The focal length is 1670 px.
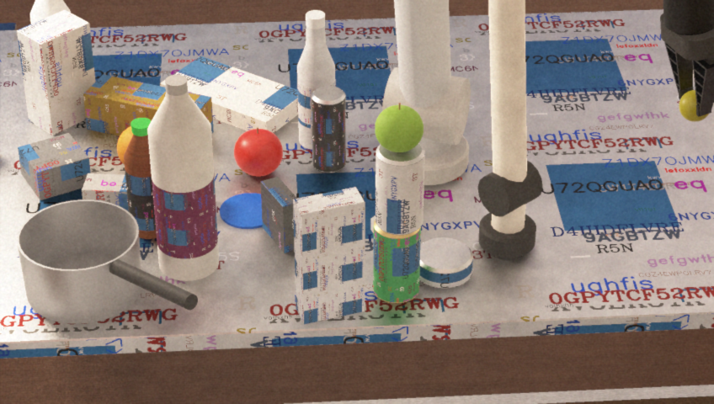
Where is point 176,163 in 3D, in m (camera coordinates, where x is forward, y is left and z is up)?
(2.298, 0.249, 0.053)

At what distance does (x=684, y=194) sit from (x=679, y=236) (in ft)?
0.382

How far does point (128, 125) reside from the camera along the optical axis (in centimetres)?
271.1

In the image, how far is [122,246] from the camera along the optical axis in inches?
95.94

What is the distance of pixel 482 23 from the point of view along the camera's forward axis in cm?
304.5

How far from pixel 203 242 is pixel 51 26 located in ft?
1.721

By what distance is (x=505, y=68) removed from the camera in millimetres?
2308

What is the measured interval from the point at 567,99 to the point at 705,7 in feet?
2.795

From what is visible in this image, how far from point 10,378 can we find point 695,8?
1741 millimetres

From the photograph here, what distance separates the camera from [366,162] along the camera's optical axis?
2.670 metres

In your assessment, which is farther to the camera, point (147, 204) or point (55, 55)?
point (55, 55)

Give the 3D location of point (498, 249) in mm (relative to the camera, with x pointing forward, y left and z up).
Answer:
(2450, -207, -70)

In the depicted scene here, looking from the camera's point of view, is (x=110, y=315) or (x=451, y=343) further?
(x=451, y=343)

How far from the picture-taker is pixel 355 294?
2333 millimetres

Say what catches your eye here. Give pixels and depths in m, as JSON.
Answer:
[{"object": "can", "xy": [399, 190], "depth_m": 2.252}]

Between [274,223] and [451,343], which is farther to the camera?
[451,343]

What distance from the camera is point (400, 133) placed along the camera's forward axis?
2209 millimetres

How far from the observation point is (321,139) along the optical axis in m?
2.606
